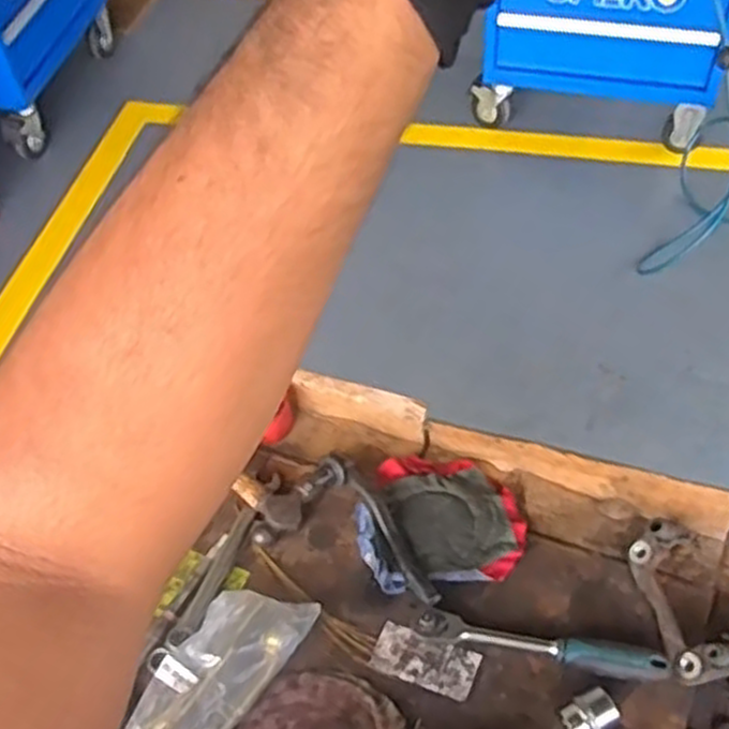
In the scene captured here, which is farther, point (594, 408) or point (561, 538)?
point (594, 408)

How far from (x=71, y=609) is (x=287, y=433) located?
69.1 centimetres

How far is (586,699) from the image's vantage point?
700 mm

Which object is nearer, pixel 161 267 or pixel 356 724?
pixel 161 267

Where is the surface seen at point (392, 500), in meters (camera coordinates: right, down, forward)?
(0.031, 0.148, 0.865)

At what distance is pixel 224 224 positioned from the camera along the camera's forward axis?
263mm

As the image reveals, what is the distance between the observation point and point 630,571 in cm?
79.9

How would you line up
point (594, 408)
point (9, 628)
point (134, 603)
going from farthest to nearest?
point (594, 408) > point (134, 603) > point (9, 628)

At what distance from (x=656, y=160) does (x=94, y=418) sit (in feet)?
8.614

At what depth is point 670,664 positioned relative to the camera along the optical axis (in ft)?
2.357

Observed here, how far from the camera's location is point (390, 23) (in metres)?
0.260

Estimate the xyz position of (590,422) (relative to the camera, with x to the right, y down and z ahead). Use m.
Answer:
(0.542, 0.147, 1.950)

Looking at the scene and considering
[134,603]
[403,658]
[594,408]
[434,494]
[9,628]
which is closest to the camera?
[9,628]

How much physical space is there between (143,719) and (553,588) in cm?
41.5

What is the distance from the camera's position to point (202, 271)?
0.262 metres

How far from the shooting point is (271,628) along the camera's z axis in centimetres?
76.2

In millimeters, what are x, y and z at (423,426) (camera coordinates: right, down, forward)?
(67, 72, 909)

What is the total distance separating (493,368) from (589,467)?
4.274 ft

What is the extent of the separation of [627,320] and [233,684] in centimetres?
159.9

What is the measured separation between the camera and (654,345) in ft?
6.405

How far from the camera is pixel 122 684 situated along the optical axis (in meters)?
0.277

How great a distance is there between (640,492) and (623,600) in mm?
111

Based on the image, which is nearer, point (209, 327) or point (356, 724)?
point (209, 327)
